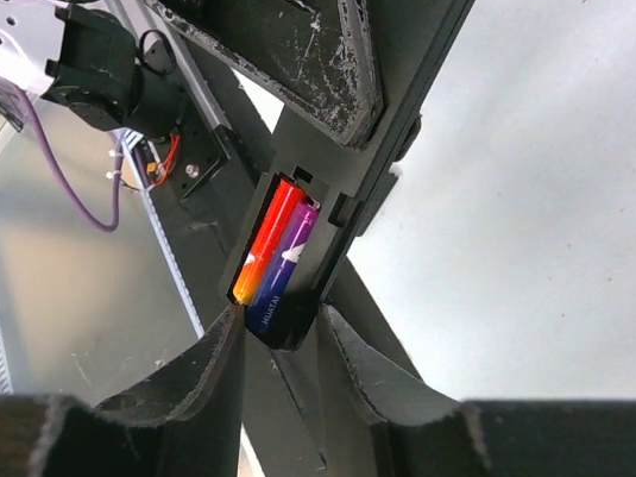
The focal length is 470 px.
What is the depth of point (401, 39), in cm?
11.1
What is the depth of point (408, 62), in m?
0.110
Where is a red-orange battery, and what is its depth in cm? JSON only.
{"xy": [287, 196], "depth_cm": 13.8}
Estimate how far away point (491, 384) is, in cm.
30.4
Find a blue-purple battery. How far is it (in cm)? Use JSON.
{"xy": [260, 314], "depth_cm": 14.4}
